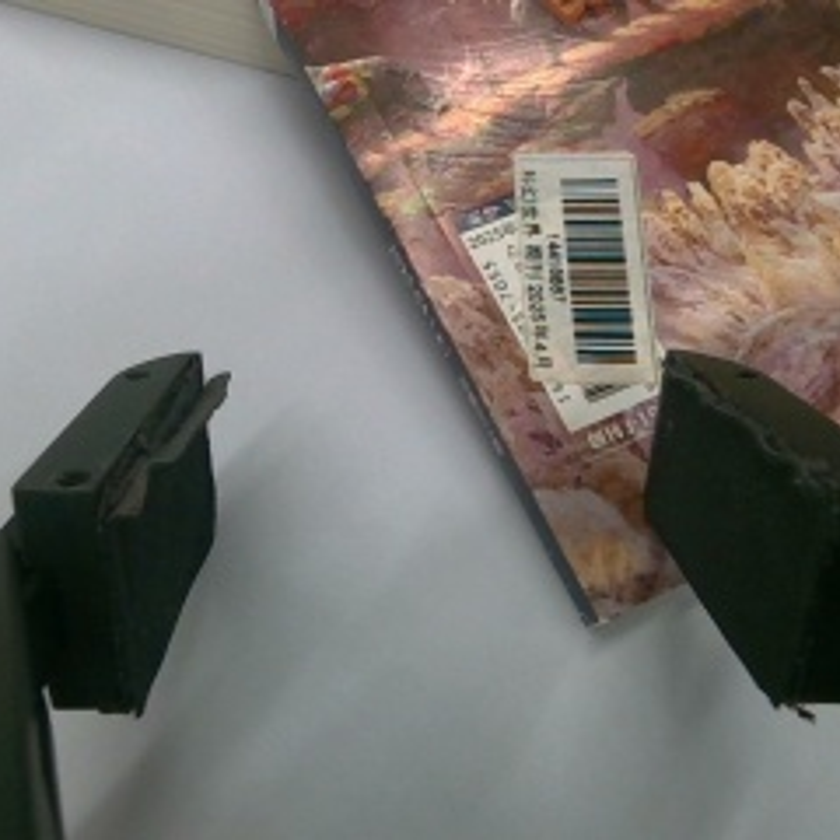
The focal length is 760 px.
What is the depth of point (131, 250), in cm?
13.0
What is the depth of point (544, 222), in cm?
10.7
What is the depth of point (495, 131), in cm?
11.1
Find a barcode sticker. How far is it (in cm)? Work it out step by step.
Position in the image: (589, 306)
Opposite edges: (521, 273), (643, 265)
Apparent size = sqrt((643 - 521)^2 + (273 - 265)^2) = 122 px
True size ≈ 1.7 cm
Depth = focal length * true size / apparent size = 760 * 1.7 / 122 = 10.6 cm
